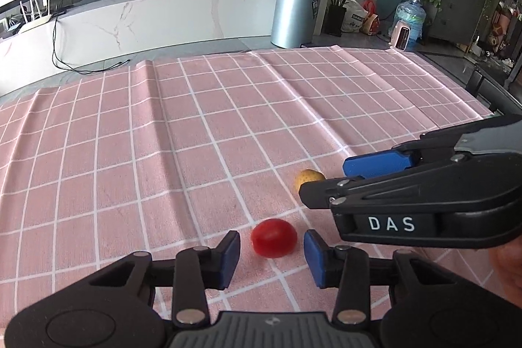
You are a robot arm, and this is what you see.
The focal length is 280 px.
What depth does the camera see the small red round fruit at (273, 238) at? 0.172 metres
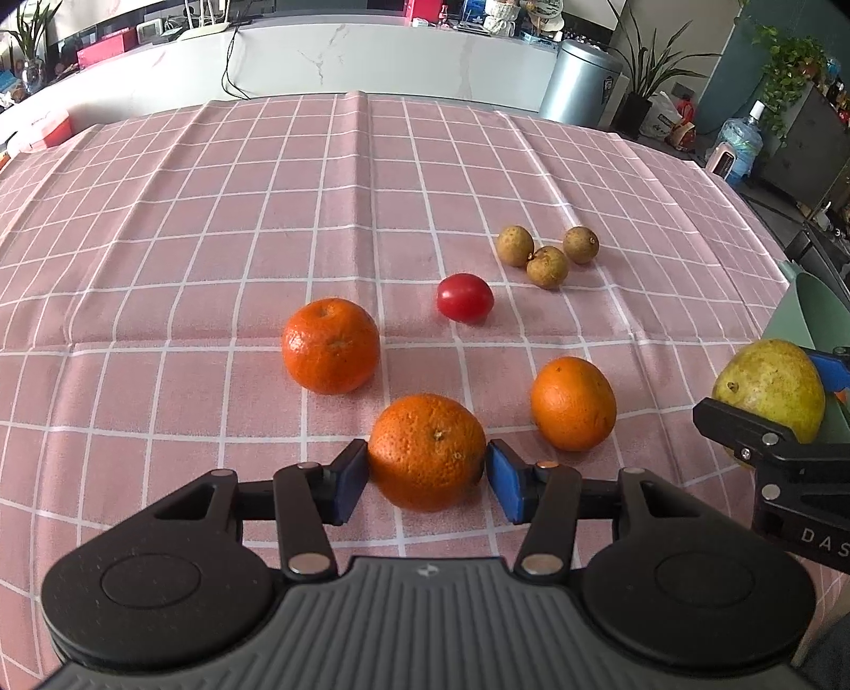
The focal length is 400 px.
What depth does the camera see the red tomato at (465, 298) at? 0.203 metres
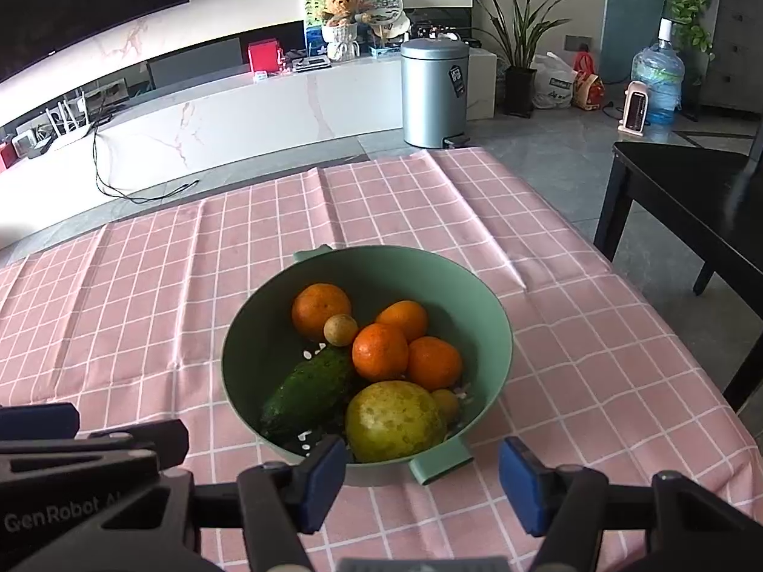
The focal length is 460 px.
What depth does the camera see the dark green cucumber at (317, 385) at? 0.297 metres
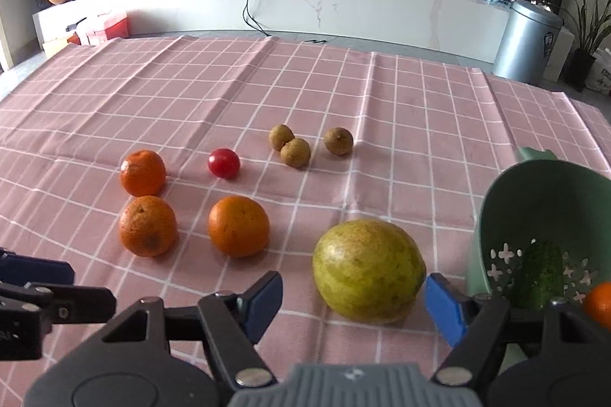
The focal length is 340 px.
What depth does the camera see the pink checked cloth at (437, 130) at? 0.381 metres
